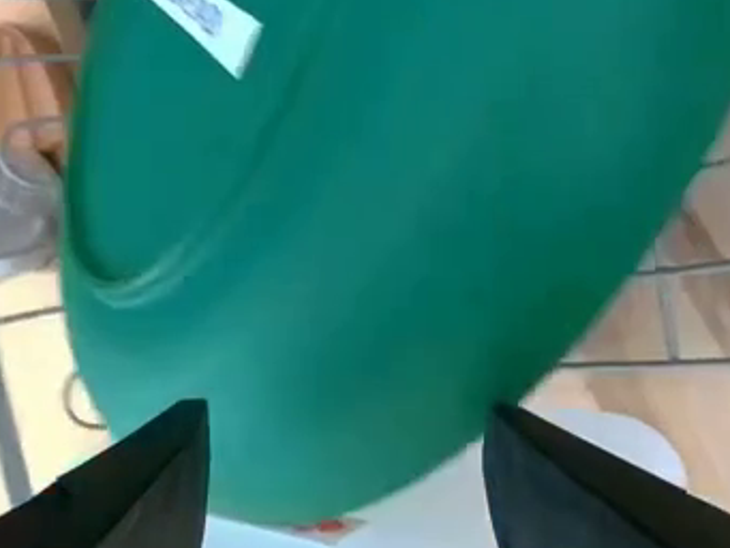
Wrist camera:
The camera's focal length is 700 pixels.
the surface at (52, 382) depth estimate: 59 cm
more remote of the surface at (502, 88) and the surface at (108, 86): the surface at (108, 86)
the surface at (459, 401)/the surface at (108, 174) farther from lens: the surface at (108, 174)
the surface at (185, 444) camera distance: 9 cm
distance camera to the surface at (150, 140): 19 cm
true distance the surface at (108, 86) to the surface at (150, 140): 4 cm
